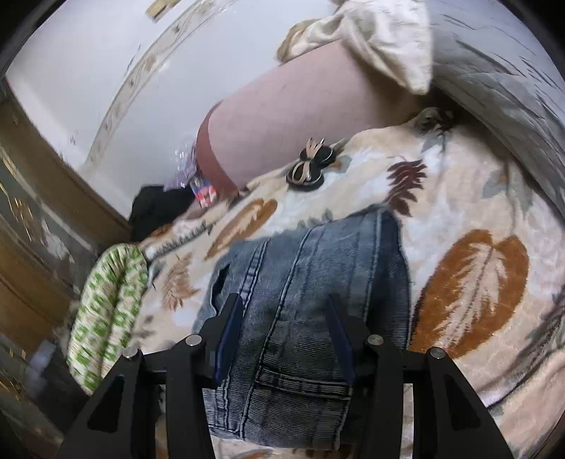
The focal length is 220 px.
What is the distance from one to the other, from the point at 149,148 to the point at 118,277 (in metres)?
0.63

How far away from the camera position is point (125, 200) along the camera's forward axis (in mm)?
1068

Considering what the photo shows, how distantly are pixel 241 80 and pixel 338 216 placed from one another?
1.991 feet

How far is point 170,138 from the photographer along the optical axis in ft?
2.54

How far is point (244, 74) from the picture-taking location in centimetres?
57.8

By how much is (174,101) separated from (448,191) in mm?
873

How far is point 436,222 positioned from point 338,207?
13.6cm

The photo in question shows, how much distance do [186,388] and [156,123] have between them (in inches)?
38.19

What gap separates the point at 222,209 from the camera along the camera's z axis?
49.2 cm

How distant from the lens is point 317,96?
0.38 meters

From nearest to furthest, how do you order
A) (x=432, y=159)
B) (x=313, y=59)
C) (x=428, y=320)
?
(x=428, y=320) < (x=432, y=159) < (x=313, y=59)

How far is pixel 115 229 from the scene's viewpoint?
1009 millimetres

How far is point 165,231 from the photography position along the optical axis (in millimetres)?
541

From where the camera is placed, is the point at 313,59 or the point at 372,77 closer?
the point at 372,77

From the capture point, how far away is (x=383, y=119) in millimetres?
354

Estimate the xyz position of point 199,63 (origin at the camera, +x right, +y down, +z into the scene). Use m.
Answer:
(-0.278, -0.570, 0.543)

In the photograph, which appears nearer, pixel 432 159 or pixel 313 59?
pixel 432 159

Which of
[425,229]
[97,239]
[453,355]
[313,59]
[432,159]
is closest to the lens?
[453,355]

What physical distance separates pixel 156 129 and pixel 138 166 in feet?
0.87

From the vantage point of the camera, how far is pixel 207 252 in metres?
0.43

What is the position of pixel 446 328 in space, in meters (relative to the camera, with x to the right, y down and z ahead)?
(0.142, 0.083, 0.134)

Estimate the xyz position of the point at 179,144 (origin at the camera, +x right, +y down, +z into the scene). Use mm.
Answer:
(-432, -364, 798)
